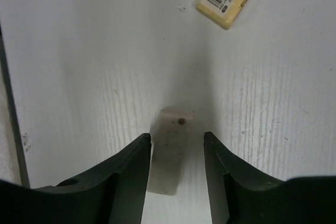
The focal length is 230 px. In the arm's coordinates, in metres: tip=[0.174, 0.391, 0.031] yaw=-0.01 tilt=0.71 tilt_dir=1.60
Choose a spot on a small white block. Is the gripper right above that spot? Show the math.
Small white block: pixel (171, 153)
Spot straight below the gripper: (177, 137)
Offset right in the image ~ -0.004 m
Offset up in the image ~ -0.009 m
Image right, in the arm's axes = (cos(yaw), sin(yaw)) = (cos(-0.01), sin(-0.01)) = (1.000, -0.010)
Image up, in the arm's axes = (-sin(yaw), cos(yaw)) = (0.010, 1.000)
Move = offset right * image right + offset up * image up = -0.004 * (1.000, -0.010) + (-0.009) * (0.010, 1.000) = (-0.004, -0.009) m
New position = tip + move = (0.174, 0.391) + (-0.004, -0.009) = (0.170, 0.382) m
Length of the move = sqrt((-0.004)**2 + (-0.009)**2) = 0.010 m
Lined up (within 0.02 m)? 0.010 < 0.02, so yes
